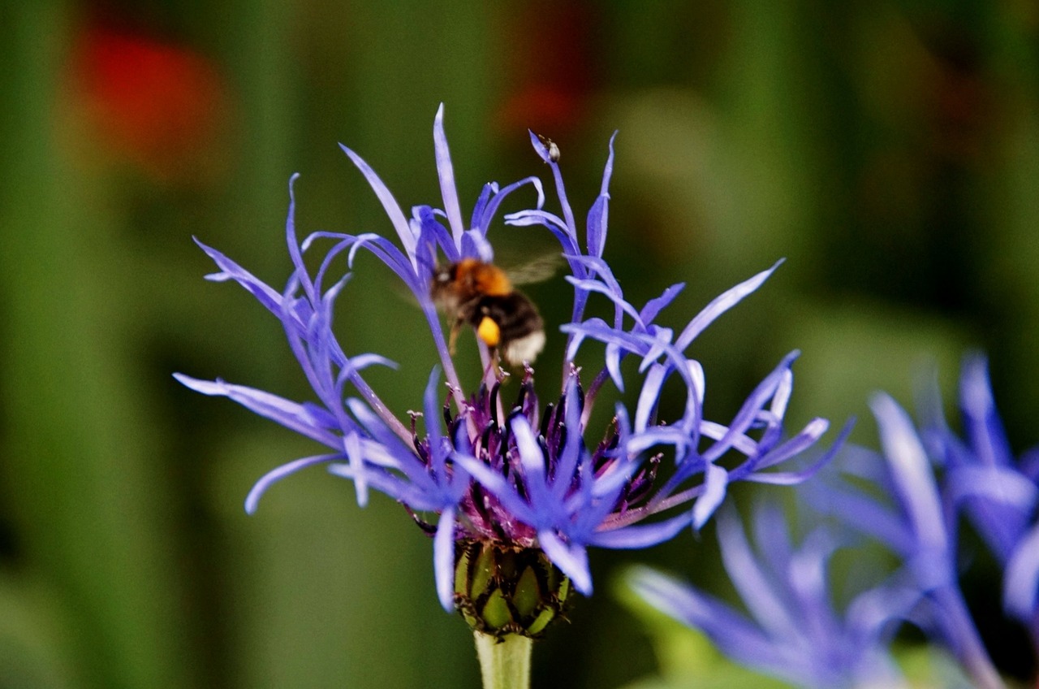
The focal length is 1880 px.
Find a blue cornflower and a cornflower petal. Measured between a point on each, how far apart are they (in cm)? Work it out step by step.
Blue cornflower: pixel (519, 444), depth ≈ 16.1 cm
Cornflower petal: pixel (263, 407), depth ≈ 16.9 cm
Offset across the image ≈ 2.3 cm
Depth offset = 16.9 - 16.1 = 0.8 cm
Straight-line distance = sqrt(offset across the image^2 + depth offset^2) = sqrt(2.3^2 + 0.8^2) = 2.4 cm
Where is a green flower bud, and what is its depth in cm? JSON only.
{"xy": [508, 588], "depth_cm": 16.7}
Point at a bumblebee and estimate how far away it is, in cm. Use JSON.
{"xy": [489, 309], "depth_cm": 20.6}
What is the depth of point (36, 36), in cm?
29.9
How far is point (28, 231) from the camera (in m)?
0.31
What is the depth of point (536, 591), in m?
0.17
